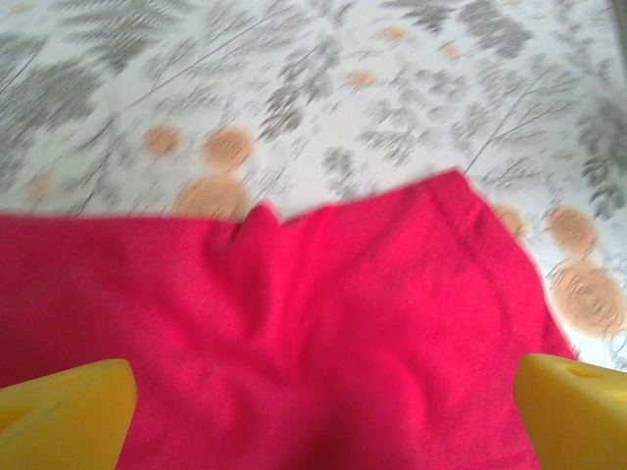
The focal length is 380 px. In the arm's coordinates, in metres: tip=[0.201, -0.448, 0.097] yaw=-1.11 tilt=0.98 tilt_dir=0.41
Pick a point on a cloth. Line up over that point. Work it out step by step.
Cloth: at (354, 335)
Where the gripper would land: (310, 408)
Error right in the picture ≈ 0.020 m
Error up in the picture ≈ 0.031 m
Picture right, in the arm's axes = (cos(yaw), sin(yaw)) = (cos(-1.11), sin(-1.11)) = (0.445, -0.896)
Picture up, in the arm's axes = (-sin(yaw), cos(yaw)) = (0.896, 0.445)
Move = error right × picture right + error up × picture up = 0.020 × (0.445, -0.896) + 0.031 × (0.896, 0.445) = (0.037, -0.004) m
Goal = tip + move = (0.201, -0.448) + (0.037, -0.004) = (0.238, -0.452) m
Distance to move = √(0.037² + (-0.004)²) = 0.037 m
Lined up to begin with (within 0.02 m)? 0.037 ≥ 0.02, so no
